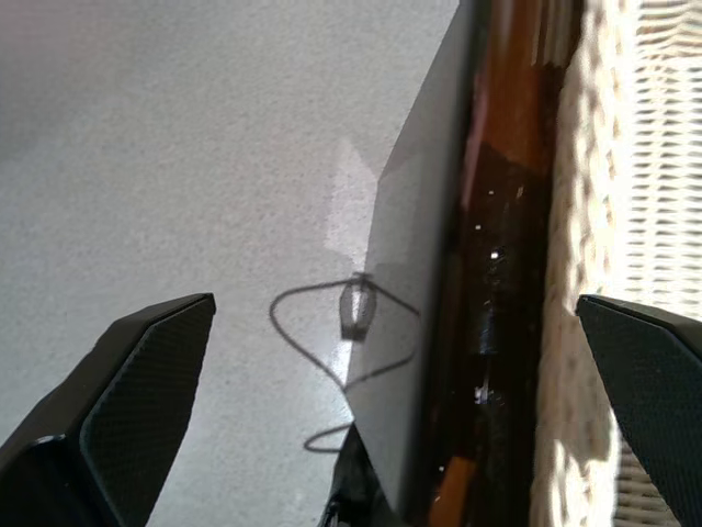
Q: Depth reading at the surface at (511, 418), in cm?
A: 16.4
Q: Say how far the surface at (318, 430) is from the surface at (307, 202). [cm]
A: 29.4
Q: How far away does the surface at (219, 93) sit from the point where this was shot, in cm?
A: 61.1
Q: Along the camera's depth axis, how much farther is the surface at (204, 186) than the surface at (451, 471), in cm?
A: 42.1
